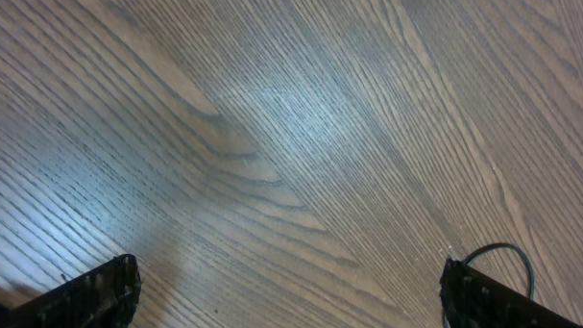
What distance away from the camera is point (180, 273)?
247 mm

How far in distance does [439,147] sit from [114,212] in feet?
0.89

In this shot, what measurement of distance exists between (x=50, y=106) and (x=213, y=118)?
4.03 inches

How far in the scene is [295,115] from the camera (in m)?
0.24

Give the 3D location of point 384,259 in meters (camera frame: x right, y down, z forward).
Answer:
(0.087, 0.089, 0.291)

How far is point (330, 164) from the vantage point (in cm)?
25.6

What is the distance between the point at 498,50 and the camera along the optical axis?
27.0 cm

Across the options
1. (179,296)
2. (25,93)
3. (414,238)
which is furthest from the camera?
(414,238)

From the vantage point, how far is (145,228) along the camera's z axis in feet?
0.76

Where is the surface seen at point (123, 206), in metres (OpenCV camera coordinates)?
(-0.121, 0.031, 0.226)

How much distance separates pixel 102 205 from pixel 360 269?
0.22 metres

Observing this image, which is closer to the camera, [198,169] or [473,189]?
[198,169]

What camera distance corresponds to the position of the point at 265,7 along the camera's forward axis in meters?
0.22

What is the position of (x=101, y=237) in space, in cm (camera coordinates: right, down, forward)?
(-13.8, 5.3, 22.7)

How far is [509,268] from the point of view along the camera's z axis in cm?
33.4

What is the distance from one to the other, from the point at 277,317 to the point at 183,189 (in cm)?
14.3

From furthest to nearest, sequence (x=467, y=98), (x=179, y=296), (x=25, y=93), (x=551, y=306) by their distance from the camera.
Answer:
(x=551, y=306) → (x=467, y=98) → (x=179, y=296) → (x=25, y=93)

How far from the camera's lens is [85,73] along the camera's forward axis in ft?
0.66

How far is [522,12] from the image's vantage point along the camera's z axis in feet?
0.88

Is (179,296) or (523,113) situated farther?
(523,113)

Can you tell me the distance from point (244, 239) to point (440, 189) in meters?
0.18

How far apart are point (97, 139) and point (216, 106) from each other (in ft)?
0.27
